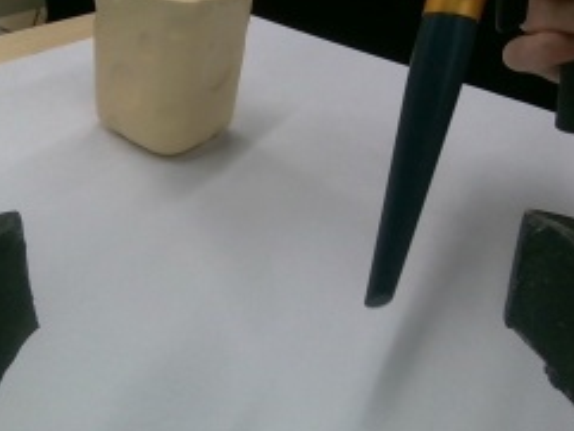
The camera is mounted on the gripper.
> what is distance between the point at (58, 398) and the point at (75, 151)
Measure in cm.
They're about 18.6 cm apart.
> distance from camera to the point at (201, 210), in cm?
31.0 cm, roughly.
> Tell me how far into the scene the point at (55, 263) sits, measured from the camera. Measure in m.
It's about 0.251 m away.
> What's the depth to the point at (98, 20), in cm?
Approximately 30.6 cm.
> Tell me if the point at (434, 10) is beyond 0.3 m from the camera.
no
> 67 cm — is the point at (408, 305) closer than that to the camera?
yes
